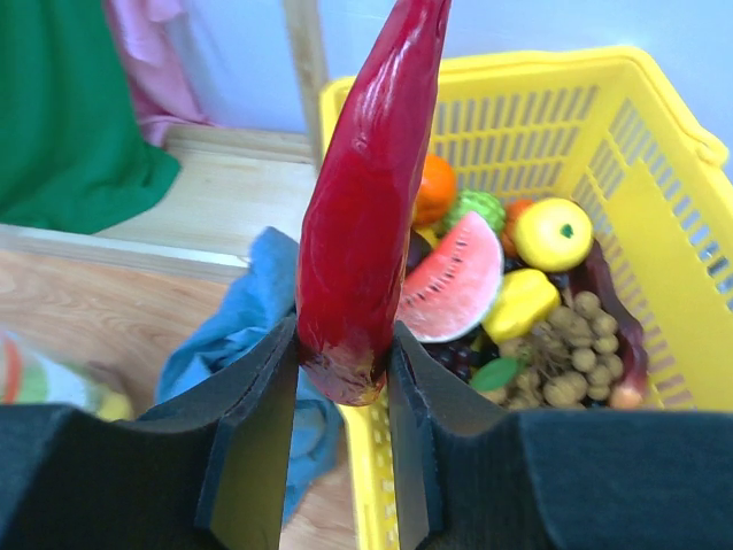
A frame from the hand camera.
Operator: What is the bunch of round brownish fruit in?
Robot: The yellow basket
Operator: Estimate depth: the yellow basket at 641,149. Reply in plain English.
Robot: Its depth is about 42.5 centimeters.
Operator: So how far away from us is the point at 286,203 in this picture? Reply in plain English.
Robot: Depth: 66.2 centimeters.
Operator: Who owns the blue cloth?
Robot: Can't tell from the photo
Operator: Which is farther from the spot the photo was taken from, the point at 241,366 or the point at 333,87? Reply in plain English.
Robot: The point at 333,87 is the farther one.
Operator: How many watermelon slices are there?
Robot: There is one watermelon slice.
Operator: Please tell me the depth of the red chili at 373,173 as seen from the camera. Reply in plain English.
Robot: The red chili at 373,173 sits about 8.3 centimeters away.
